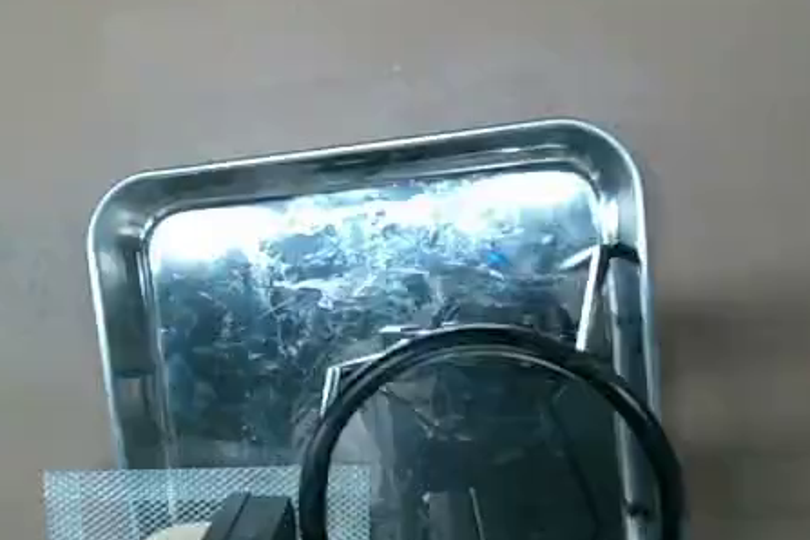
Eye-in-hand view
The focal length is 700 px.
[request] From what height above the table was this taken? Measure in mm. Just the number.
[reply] 267
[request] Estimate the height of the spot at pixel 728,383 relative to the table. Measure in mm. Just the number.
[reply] 0
